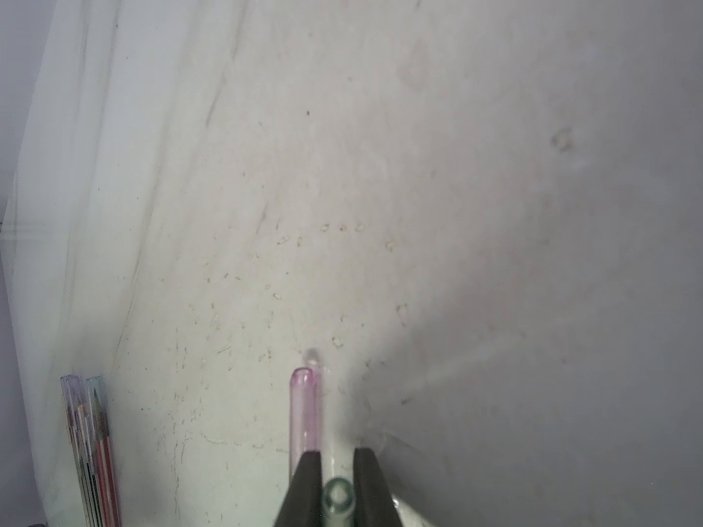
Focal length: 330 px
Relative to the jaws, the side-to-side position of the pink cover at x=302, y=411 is 1.1 centimeters to the left.
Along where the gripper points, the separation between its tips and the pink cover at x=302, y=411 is 1.4 centimeters.
